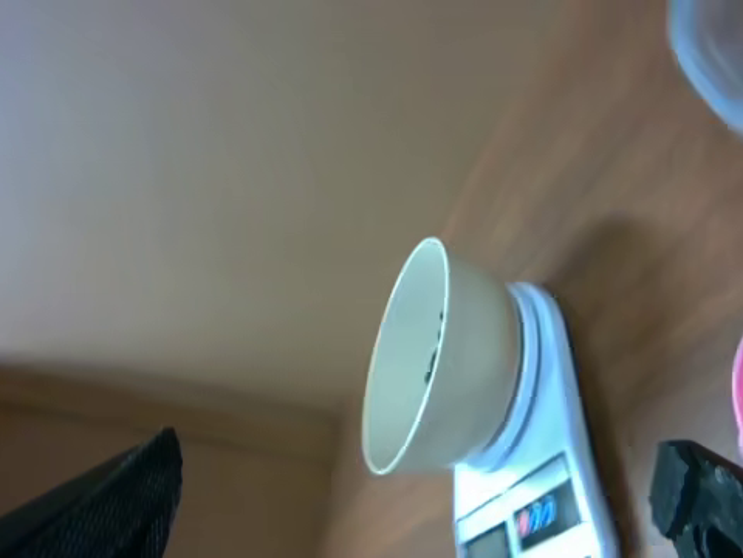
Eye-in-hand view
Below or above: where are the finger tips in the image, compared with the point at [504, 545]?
The finger tips appear above the point at [504, 545] in the image.
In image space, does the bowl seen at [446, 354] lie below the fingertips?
Nope.
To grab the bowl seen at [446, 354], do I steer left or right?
The answer is right.
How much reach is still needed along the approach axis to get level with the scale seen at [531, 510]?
About 14.3 centimetres.
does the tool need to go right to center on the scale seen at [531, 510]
yep
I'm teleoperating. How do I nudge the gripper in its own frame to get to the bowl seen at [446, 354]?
The hand-frame displacement from the fingertips to the bowl seen at [446, 354] is 1.1 centimetres to the right, 8.4 centimetres down and 16.6 centimetres forward.
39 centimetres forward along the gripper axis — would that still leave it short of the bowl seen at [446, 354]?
nope
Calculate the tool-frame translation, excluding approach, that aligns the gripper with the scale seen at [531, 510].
Go 6.3 centimetres to the right and 17.9 centimetres down.
